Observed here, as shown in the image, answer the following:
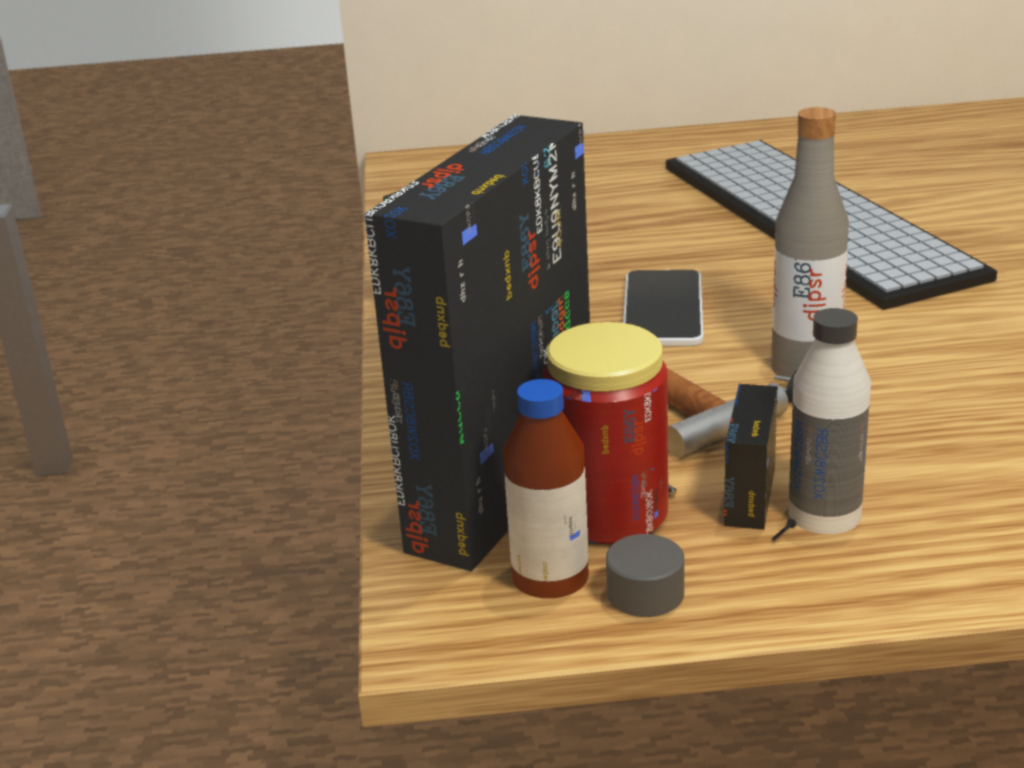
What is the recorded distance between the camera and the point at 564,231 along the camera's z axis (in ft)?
3.511

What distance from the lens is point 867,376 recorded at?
1010mm

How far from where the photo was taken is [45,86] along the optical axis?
5.273 metres

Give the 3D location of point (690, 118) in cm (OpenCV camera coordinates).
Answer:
(22.7, -33.8, 184.4)

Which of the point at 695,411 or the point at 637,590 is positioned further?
the point at 695,411

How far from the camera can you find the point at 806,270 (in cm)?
119.8

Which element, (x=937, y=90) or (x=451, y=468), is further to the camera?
(x=937, y=90)

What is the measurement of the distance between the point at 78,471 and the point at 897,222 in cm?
191.4

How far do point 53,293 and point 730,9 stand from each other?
7.773 ft

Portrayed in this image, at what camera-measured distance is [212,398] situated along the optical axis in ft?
10.256

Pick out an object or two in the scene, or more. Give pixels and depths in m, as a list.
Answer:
- bottle (808, 243): 1.187 m
- keyboard (876, 233): 1.476 m

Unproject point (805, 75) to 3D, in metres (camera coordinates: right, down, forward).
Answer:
(0.371, -0.390, 1.830)

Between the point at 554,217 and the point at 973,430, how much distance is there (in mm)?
392

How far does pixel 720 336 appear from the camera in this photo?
1.334 metres

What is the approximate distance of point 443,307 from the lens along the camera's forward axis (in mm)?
937

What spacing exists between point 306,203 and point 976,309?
2965 mm

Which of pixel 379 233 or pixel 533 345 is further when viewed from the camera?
pixel 533 345

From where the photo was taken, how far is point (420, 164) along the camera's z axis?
5.841 ft
